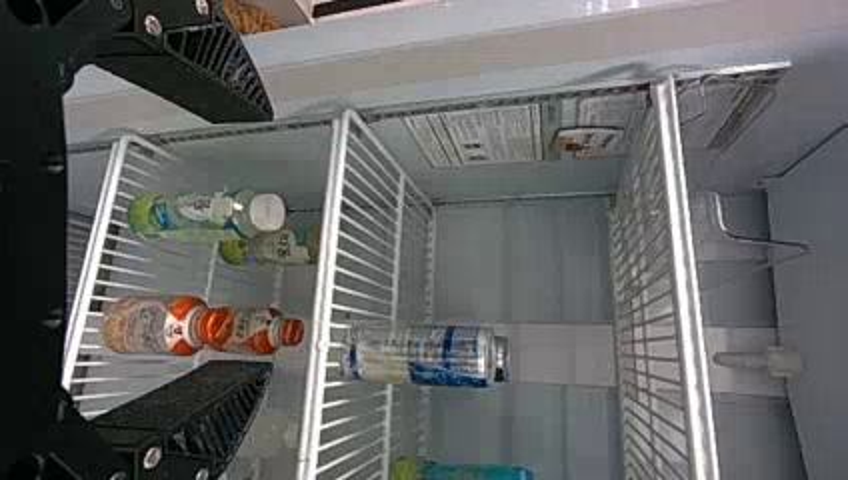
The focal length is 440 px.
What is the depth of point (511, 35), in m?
0.336
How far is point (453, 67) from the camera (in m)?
0.376
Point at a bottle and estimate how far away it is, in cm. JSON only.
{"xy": [189, 217], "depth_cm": 47.0}
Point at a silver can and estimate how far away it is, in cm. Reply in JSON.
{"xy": [423, 355], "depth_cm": 37.6}
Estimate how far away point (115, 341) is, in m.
0.454
